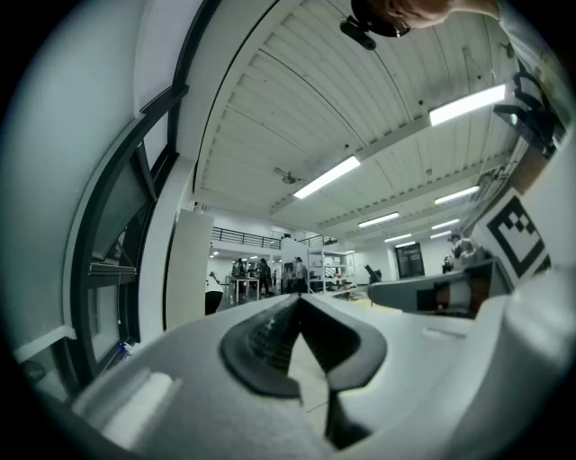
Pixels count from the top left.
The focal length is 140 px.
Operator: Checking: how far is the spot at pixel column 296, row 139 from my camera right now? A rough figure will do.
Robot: Depth: 155 cm.
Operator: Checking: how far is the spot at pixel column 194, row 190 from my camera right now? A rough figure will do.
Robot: Depth: 220 cm.
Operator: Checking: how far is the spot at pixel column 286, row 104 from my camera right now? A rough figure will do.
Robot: Depth: 111 cm.
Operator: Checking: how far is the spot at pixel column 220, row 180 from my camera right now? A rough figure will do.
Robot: Depth: 227 cm.
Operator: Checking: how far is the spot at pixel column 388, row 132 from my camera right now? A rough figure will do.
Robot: Depth: 129 cm.
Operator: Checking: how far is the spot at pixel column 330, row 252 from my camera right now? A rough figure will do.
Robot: Depth: 375 cm.
